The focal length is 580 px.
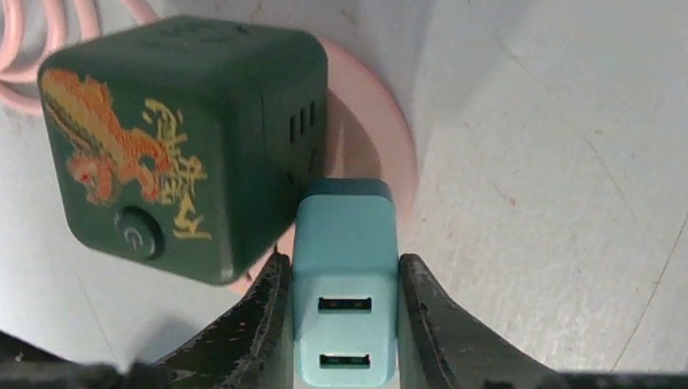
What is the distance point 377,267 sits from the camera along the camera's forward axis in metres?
0.135

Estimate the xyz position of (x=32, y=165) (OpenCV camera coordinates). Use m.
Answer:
(-0.155, -0.014, 0.288)

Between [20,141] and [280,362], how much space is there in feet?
0.797

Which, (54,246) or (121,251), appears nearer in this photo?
(121,251)

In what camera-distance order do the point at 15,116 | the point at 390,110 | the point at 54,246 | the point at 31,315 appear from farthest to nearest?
the point at 31,315
the point at 54,246
the point at 15,116
the point at 390,110

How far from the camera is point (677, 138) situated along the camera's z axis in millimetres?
173

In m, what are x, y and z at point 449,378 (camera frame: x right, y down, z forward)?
(0.014, 0.024, 0.073)

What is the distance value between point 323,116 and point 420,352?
0.103m

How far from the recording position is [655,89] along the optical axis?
169mm

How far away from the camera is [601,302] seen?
8.12 inches

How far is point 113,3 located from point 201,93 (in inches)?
5.13

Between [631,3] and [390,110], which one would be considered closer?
[631,3]

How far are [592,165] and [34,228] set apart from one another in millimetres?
278

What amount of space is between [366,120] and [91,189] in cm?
8.9

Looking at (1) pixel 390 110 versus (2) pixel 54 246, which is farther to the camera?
(2) pixel 54 246

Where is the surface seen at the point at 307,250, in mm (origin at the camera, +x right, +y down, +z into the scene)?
(-9, 13, 139)

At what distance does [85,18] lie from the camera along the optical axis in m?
0.230

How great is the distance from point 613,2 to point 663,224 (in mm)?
74

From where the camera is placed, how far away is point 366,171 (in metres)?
0.198

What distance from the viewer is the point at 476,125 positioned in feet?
0.639

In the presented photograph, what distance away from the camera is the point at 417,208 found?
0.217 metres

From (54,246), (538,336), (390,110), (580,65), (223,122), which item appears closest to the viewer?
(223,122)

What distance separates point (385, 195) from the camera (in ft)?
0.510
